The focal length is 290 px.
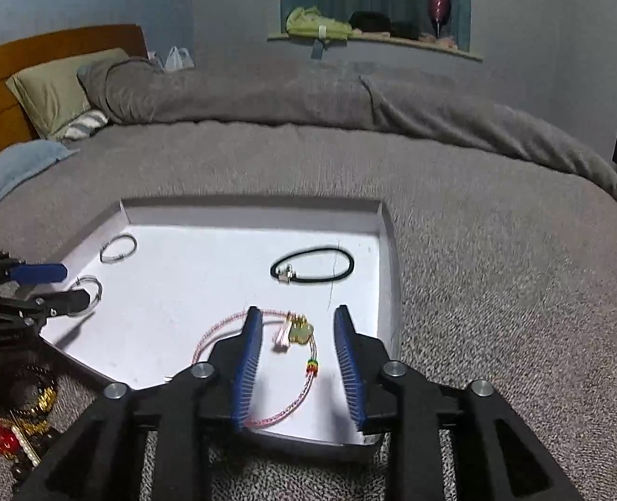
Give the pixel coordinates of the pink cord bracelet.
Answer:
(312, 367)

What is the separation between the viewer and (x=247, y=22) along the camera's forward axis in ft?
5.584

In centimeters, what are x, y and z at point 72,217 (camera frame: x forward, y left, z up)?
(31.4, 33.7, 4.7)

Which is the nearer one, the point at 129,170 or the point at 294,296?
the point at 294,296

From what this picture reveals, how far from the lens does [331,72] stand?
912 millimetres

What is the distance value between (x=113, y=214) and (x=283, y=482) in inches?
12.26

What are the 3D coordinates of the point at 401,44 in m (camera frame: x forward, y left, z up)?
(1.627, -0.691, 1.469)

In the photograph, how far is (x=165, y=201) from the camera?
278 millimetres

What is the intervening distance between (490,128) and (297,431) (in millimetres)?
669

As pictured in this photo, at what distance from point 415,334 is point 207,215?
216 mm

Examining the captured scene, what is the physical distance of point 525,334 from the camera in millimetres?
160

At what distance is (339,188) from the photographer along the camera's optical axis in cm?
35.2

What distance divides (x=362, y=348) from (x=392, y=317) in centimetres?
6.6

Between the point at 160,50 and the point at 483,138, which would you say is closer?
the point at 483,138

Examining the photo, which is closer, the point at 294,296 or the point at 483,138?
the point at 294,296

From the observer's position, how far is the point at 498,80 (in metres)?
1.548

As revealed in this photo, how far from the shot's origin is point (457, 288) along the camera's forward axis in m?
0.205

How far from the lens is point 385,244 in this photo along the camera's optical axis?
21.7 centimetres
